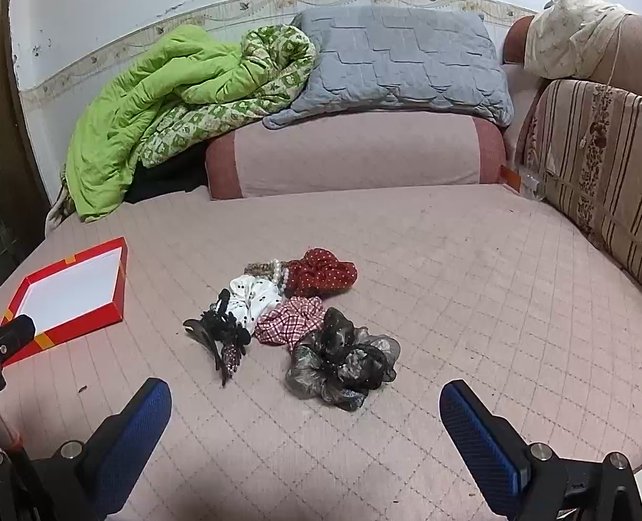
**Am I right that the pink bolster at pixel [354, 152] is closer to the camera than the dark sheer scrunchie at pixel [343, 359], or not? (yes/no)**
No.

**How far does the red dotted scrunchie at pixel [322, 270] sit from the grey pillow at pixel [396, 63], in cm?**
Approximately 61.5 cm.

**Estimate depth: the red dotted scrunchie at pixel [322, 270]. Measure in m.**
Approximately 0.403 m.

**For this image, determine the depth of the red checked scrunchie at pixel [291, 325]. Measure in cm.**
Approximately 33.6 cm.

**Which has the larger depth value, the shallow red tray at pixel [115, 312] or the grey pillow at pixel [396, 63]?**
The grey pillow.

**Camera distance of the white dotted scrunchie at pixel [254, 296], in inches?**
Approximately 15.1 in.

